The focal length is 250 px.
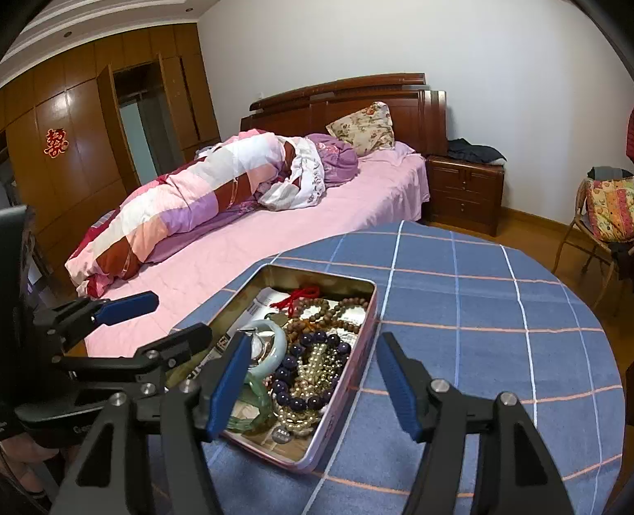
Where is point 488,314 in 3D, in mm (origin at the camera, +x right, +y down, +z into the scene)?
(206, 64, 244)

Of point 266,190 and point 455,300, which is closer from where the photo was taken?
point 455,300

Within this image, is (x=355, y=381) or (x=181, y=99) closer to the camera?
(x=355, y=381)

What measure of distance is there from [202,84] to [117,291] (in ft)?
9.878

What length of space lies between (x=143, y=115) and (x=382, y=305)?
12.653ft

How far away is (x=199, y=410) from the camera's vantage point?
63 mm

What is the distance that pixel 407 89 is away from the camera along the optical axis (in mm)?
1444

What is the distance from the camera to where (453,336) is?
23.5 cm

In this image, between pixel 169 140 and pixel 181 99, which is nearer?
pixel 181 99

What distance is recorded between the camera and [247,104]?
2.418 metres

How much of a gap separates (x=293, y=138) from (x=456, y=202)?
109.7cm

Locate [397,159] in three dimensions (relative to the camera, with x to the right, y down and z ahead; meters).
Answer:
(0.494, -0.604, 1.414)

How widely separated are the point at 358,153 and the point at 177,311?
1415 mm

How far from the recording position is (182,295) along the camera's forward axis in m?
0.617

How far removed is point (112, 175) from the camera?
1899 mm

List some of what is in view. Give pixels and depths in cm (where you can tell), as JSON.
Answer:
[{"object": "pale bangle", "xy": [273, 341]}, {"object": "red cord", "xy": [296, 295]}, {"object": "blue checked cloth", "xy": [482, 304], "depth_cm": 25.7}, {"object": "pink sheet", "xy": [277, 234], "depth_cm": 82.6}, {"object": "open metal tin", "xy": [361, 345], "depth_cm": 21.7}, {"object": "green jade bangle", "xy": [252, 407]}]

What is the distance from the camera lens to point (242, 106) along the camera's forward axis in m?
2.462

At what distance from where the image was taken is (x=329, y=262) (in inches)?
14.77
